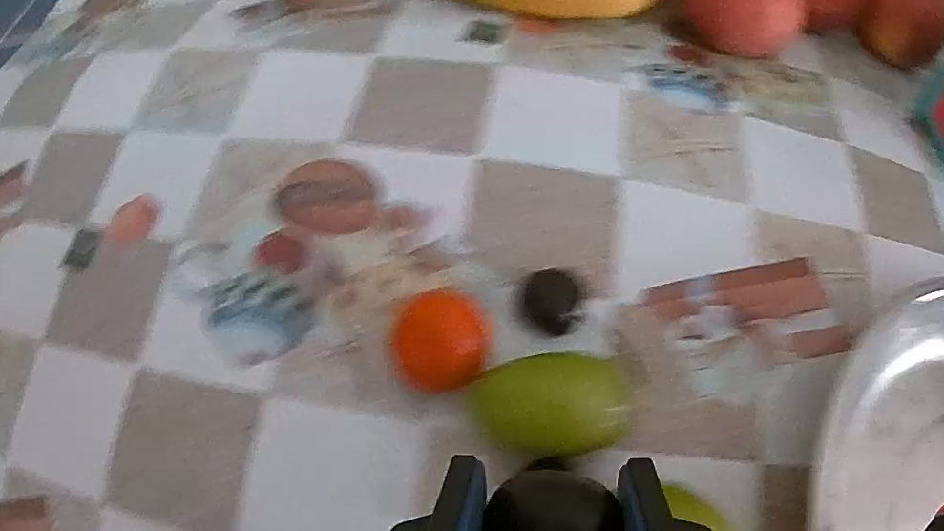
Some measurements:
the green fruit at (547, 402) span	5.5 centimetres.
depth at the orange fruit at (441, 337)	20.0 centimetres.
width (the orange fruit at (441, 337))	3.6 centimetres.
the green fruit at (547, 402) - width	3.5 centimetres.
depth at the green fruit at (547, 402)	19.3 centimetres.
